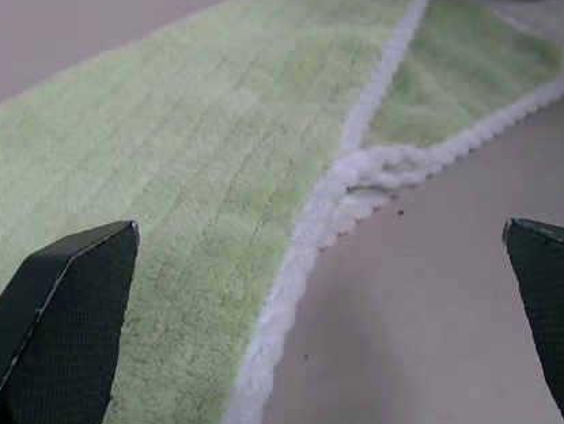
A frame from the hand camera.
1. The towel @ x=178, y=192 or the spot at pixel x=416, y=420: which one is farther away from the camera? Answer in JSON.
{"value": "towel @ x=178, y=192"}
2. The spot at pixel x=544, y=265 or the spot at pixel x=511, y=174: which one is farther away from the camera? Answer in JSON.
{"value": "spot at pixel x=511, y=174"}
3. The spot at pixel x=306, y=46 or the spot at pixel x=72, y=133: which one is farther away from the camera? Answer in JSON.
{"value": "spot at pixel x=306, y=46"}
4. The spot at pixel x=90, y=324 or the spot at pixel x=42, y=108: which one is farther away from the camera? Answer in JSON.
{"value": "spot at pixel x=42, y=108"}
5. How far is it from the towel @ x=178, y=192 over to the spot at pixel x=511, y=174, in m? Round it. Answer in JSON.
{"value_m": 0.12}
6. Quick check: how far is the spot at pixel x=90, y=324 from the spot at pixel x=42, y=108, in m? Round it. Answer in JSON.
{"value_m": 0.13}
